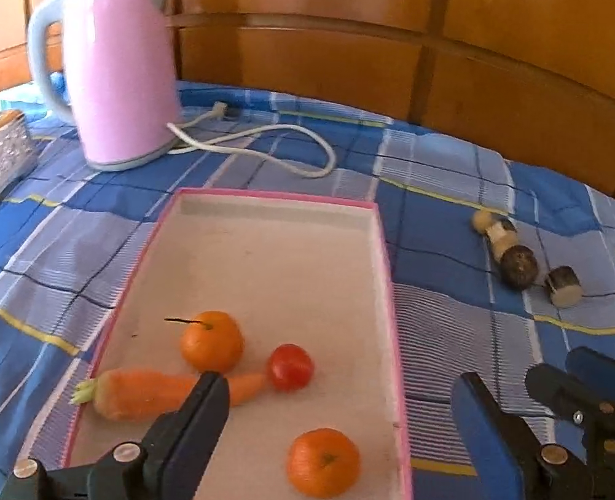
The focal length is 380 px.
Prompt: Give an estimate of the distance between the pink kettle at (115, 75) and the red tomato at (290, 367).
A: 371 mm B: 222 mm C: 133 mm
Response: A

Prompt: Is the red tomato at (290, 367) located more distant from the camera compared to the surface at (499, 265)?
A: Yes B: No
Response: B

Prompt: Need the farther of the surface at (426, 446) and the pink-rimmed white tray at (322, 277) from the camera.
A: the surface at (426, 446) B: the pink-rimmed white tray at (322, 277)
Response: B

